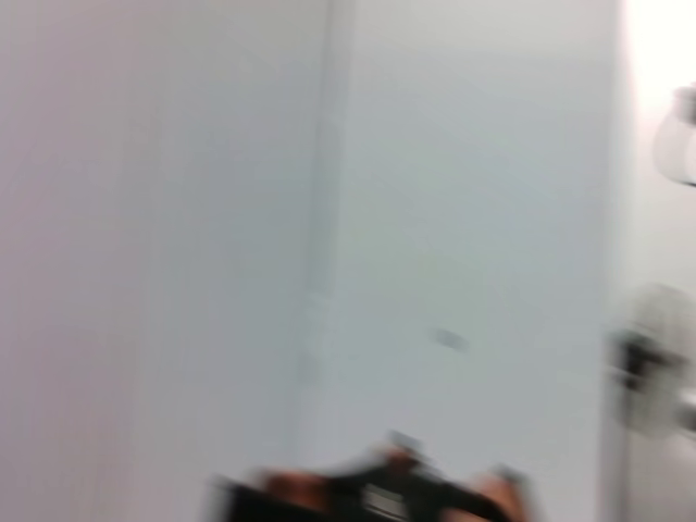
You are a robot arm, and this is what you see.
I'd like to know how much farther point (390, 372) is than point (179, 502) from where the camera is. [centimetres] Return JSON.
=> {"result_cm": 19.7}
